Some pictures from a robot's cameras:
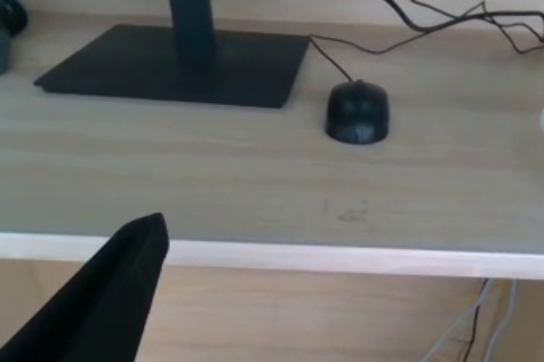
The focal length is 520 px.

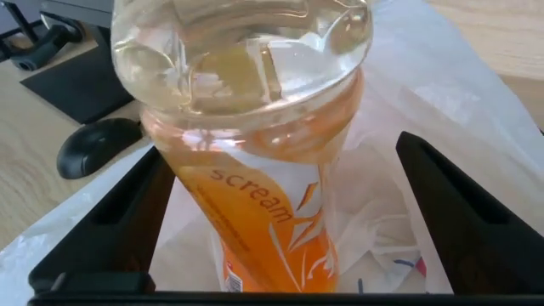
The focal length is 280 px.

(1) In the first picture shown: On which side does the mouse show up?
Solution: Right.
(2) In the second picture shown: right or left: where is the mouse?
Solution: Left.
